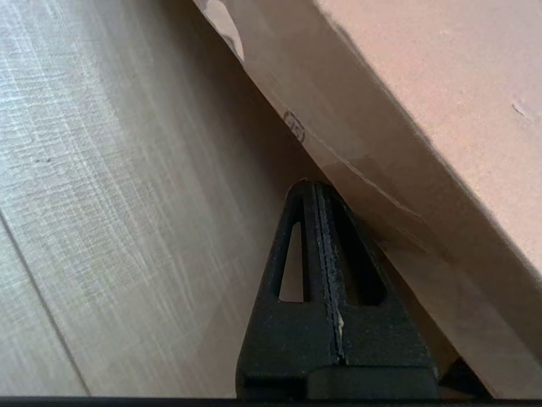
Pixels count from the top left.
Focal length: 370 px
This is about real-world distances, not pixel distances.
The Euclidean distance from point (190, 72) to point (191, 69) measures 0.2 centimeters.
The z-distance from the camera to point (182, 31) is 18.2 centimeters.
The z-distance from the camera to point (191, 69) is 18.3 centimeters.
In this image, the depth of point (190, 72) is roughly 18.2 centimeters.
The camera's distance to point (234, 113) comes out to 19.5 centimeters.
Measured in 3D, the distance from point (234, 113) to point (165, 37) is 4.8 centimeters.
